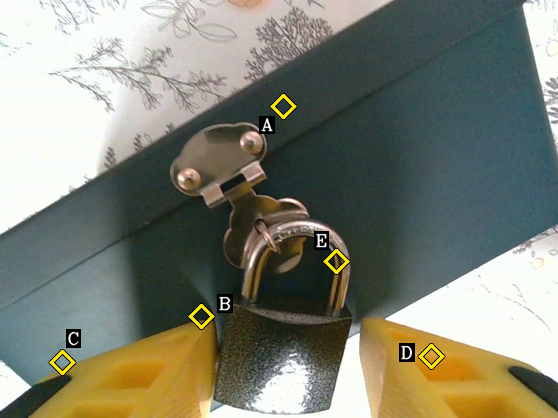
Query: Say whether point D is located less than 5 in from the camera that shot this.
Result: Yes.
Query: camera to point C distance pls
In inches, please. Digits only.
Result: 3.6
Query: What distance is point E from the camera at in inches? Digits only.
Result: 3.3
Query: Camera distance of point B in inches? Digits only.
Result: 3.6
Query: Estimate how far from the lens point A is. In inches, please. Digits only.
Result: 3.0
